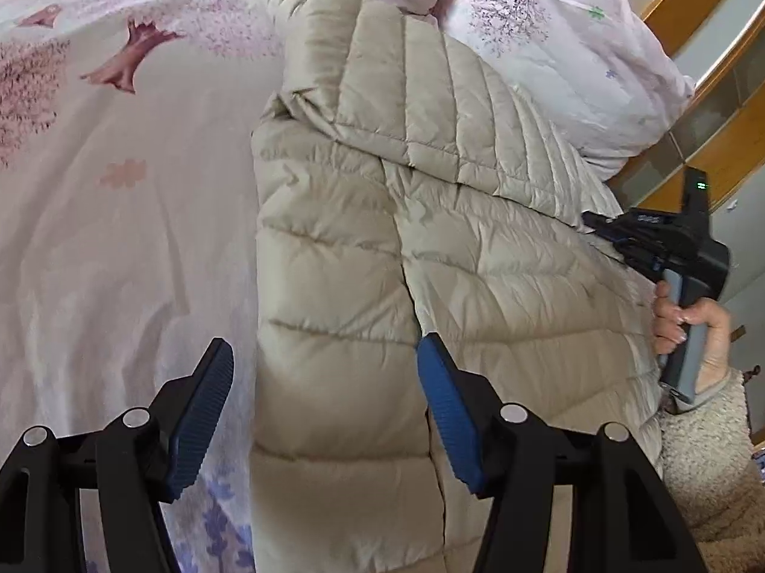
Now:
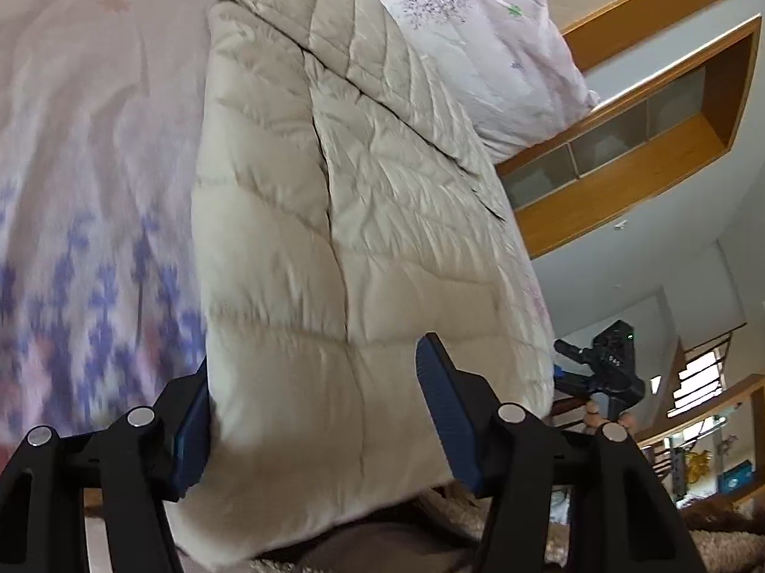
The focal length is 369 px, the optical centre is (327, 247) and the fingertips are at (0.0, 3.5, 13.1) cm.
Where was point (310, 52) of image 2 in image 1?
[406, 166]
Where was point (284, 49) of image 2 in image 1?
[362, 178]
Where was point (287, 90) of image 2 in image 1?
[368, 248]
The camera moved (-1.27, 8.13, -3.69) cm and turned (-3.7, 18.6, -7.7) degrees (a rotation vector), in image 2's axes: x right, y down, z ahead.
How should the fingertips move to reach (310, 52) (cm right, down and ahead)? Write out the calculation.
Match in image 1: (406, 166)
Lens distortion: too large to triangulate
Estimated depth: about 24.9 cm
Right of the camera: about -1.3 cm
Down from the camera: about -14.7 cm
From the fingertips = (right, down, depth) - fingertips = (-1.3, -14.7, 24.9) - (0.0, 3.5, 13.1) = (-1.3, -18.2, 11.8) cm
Is that point where the fingertips would close? no
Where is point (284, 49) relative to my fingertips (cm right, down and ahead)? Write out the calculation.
Match in image 1: (362, 178)
Lens distortion: too large to triangulate
Estimated depth: about 22.1 cm
Right of the camera: about -2.9 cm
Down from the camera: about -13.3 cm
From the fingertips = (right, down, depth) - fingertips = (-2.9, -13.3, 22.1) - (0.0, 3.5, 13.1) = (-2.9, -16.8, 9.0) cm
Is that point where the fingertips would close? no
